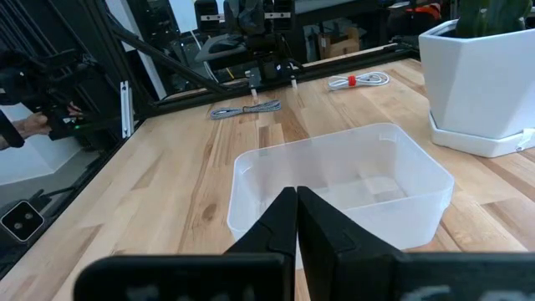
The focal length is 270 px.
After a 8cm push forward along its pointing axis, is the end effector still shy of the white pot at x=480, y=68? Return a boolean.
true

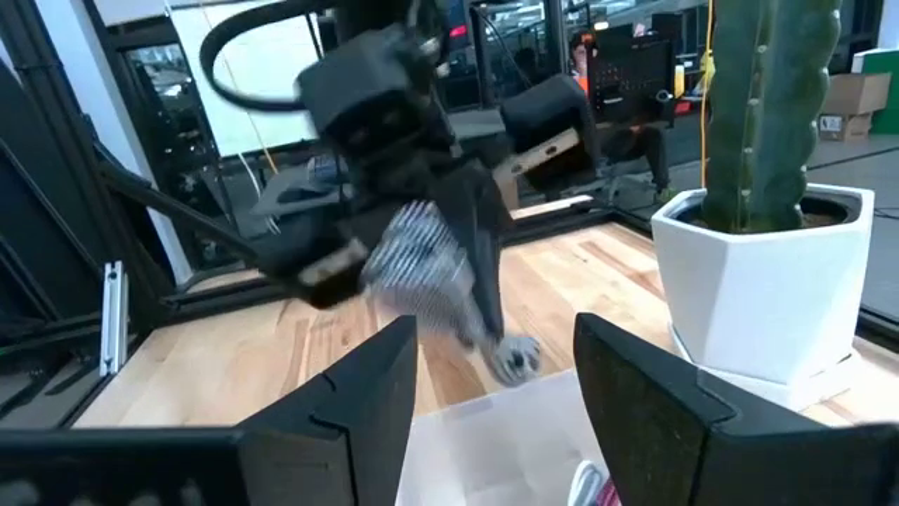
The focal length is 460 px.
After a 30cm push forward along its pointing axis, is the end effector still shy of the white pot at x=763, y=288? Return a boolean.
false

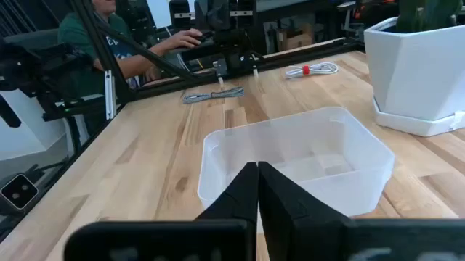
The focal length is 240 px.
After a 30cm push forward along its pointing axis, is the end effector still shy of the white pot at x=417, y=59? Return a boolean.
false

